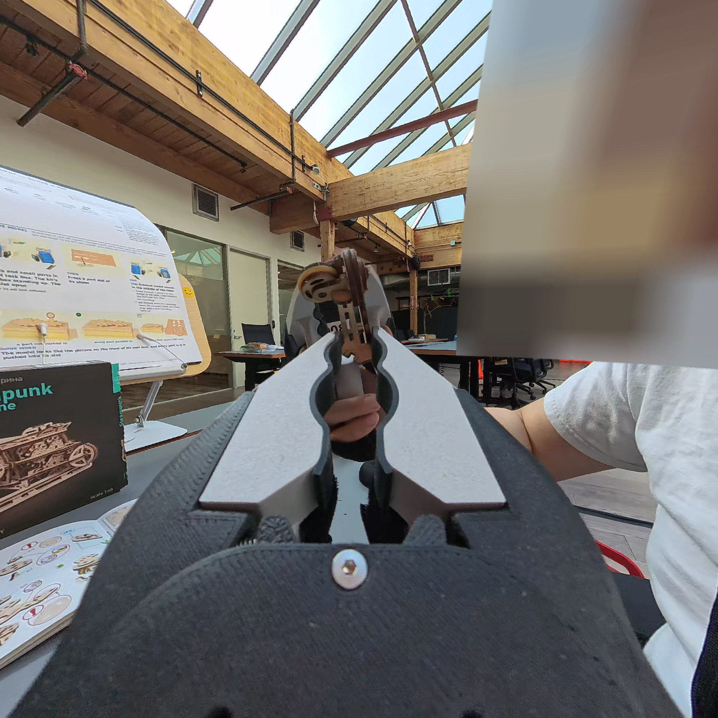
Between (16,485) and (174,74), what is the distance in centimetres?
409.6

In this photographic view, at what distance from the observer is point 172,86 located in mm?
2876

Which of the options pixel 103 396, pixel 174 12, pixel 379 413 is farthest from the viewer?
pixel 174 12

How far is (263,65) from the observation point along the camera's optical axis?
12.140 feet

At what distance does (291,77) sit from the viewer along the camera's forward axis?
400.0 centimetres

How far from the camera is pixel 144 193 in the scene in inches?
150.57

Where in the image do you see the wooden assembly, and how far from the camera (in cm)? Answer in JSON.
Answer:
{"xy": [343, 289], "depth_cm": 14.6}

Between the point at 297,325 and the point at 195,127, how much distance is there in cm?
482.1

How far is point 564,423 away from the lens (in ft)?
1.132

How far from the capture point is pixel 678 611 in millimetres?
204

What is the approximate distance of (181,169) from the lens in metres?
4.186

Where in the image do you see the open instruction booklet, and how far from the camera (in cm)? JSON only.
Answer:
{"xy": [43, 563], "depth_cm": 25.8}

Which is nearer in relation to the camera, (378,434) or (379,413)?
(378,434)

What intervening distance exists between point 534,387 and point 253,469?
17.416 ft

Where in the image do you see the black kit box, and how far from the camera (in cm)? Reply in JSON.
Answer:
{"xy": [58, 439], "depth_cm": 33.7}

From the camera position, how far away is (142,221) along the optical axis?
2.138 feet

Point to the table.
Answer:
(163, 458)

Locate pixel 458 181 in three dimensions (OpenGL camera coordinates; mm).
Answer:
(1352, 2416, -4101)

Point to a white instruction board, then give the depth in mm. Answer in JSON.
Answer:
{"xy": [89, 291], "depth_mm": 507}

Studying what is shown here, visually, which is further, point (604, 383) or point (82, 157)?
point (82, 157)

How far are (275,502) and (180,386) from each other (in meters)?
5.604

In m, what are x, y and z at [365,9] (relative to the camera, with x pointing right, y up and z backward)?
(0.079, 4.226, -3.647)
